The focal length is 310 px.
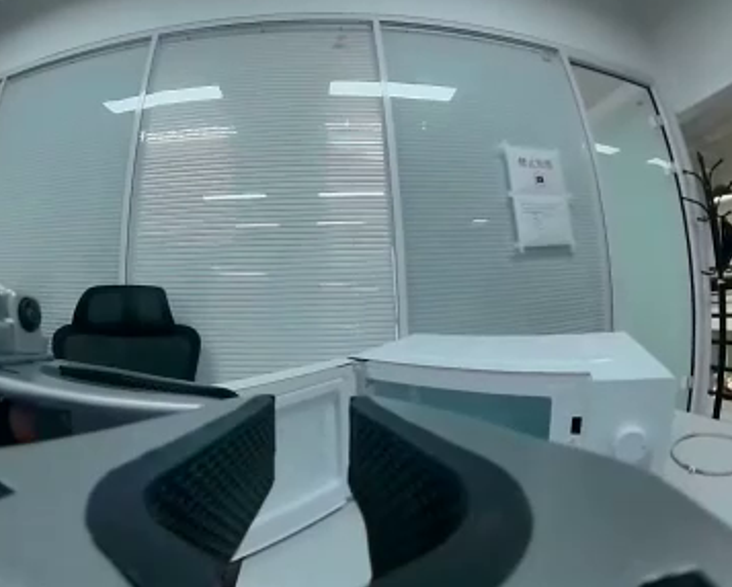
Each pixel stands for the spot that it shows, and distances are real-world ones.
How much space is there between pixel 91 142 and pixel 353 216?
4.061 ft

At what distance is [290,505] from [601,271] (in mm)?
1548

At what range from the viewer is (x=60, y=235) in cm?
93.3

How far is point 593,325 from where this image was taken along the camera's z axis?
1299mm

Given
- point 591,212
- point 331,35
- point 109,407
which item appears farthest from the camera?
point 591,212

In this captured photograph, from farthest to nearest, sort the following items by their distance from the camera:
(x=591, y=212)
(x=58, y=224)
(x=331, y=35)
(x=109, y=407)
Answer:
(x=591, y=212) > (x=331, y=35) > (x=58, y=224) > (x=109, y=407)

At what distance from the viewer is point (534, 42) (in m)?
1.264

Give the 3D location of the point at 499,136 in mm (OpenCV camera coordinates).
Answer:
(613, -671, 1237)

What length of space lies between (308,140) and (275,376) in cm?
100.9

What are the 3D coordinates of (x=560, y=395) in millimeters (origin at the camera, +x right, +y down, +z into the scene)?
(233, 126, 350)

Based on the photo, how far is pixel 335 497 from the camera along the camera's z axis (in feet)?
1.541

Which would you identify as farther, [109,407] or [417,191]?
[417,191]

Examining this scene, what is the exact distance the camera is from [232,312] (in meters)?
1.064

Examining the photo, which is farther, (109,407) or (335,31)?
(335,31)

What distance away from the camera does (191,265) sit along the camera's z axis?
3.409ft

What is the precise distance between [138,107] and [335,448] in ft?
4.911

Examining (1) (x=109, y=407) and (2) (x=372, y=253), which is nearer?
(1) (x=109, y=407)

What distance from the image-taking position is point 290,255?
1097 mm

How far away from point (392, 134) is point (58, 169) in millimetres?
1530

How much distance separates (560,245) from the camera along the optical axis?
4.174 ft

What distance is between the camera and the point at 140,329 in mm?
887

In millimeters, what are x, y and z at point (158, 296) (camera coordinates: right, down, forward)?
(-703, 30, 926)

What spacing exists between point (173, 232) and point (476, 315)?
1218 millimetres
